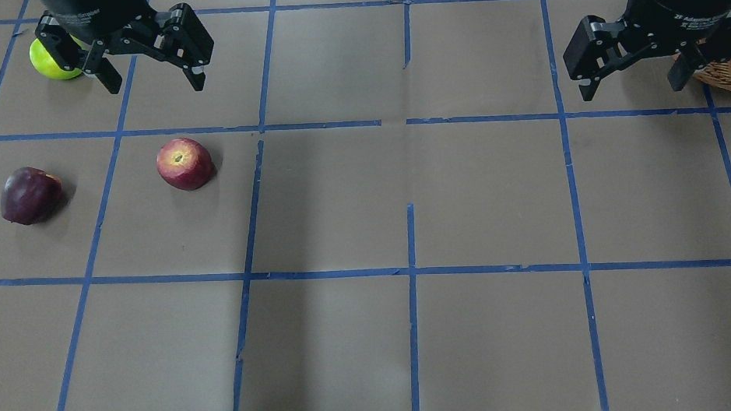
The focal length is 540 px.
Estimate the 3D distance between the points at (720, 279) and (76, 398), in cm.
90.3
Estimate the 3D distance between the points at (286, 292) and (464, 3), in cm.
57.4
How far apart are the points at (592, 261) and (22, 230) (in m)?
0.859
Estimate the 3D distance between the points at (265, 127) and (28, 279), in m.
0.410
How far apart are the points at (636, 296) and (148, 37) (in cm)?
69.2
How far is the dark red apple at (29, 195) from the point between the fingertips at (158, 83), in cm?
37.9
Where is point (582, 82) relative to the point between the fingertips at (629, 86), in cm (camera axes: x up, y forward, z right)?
0.2, -2.6, -5.6
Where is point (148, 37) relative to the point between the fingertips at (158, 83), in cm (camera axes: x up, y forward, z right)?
3.6, -7.8, 2.5
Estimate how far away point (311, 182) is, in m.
0.850
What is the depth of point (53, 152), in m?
0.900
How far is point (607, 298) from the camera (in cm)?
75.6
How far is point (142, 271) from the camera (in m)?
0.805
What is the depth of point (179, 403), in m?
0.730
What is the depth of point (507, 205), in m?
0.820
